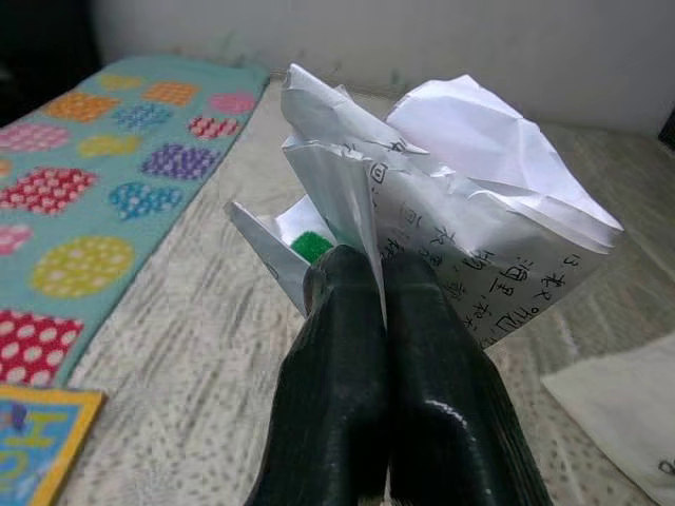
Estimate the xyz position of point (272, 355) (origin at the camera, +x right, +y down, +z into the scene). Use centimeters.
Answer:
(-7.8, 13.1, 53.2)

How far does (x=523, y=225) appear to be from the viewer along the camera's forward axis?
85 millimetres

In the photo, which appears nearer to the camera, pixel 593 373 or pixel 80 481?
pixel 80 481

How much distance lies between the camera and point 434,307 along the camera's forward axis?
0.068 meters

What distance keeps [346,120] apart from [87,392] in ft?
1.628

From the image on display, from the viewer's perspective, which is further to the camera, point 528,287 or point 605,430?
point 605,430

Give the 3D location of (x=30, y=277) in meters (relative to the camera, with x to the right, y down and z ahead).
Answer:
(-0.420, 0.038, 0.588)

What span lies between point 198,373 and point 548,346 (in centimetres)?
47.1

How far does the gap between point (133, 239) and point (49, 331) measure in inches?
7.42

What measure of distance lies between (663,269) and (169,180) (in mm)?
934

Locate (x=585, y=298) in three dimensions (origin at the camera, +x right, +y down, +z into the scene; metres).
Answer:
(0.405, 0.078, 0.689)

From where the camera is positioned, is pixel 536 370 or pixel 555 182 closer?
pixel 555 182

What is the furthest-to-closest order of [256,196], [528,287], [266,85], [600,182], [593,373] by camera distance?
[266,85], [600,182], [256,196], [593,373], [528,287]

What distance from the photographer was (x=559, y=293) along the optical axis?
9.1cm

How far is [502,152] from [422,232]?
28 millimetres

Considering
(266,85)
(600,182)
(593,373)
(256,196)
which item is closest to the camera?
(593,373)

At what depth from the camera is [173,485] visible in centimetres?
40.9

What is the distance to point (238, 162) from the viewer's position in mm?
888

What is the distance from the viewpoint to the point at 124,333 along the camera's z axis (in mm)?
537

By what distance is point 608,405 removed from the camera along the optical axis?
485 mm

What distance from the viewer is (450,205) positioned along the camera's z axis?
9.0 centimetres

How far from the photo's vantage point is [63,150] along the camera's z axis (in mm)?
843
